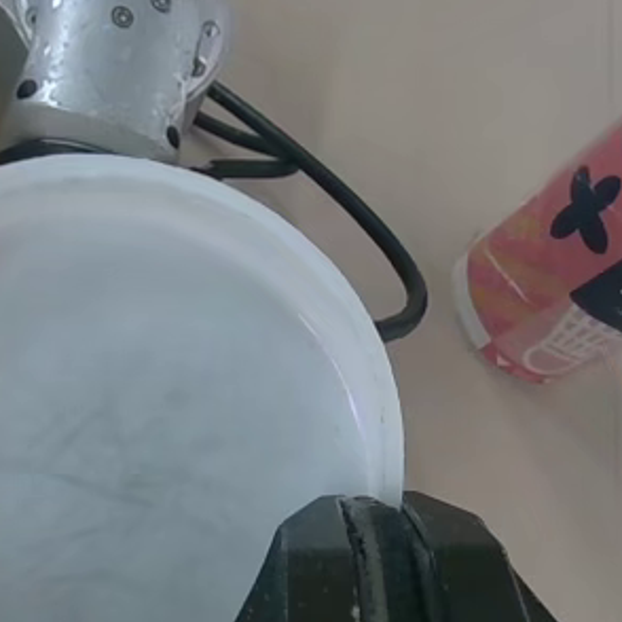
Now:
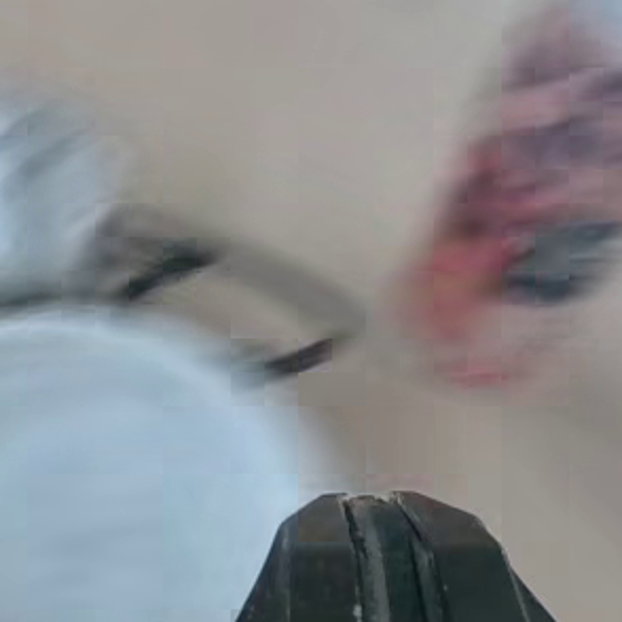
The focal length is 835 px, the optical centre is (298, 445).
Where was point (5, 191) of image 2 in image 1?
[124, 14]
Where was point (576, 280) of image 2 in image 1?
out of view
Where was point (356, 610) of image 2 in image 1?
on the gripper
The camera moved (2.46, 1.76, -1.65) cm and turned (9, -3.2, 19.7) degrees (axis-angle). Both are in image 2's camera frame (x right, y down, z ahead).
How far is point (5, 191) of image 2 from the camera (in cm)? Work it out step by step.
In image 1: (124, 14)
Lens distortion: small
Corrected for the turn = (124, 14) rotated by (-9, 3.2, -19.7) degrees = (76, 239)
Disparity in x = 76 - 5 = 71 px
Pixels from centre = 76 - 298 = -222 px
Depth = (focal length × move right - pixels from centre × move ahead) / disparity = (835 × 2.46 - (-222) × (-1.65)) / 71 = (2054.1 - 366.3) / 71 = 1687.8 / 71 = 23.8 cm
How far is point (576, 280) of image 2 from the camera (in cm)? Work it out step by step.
In image 1: out of view, so can't triangulate
Depth by eye ≈ 28.9 cm
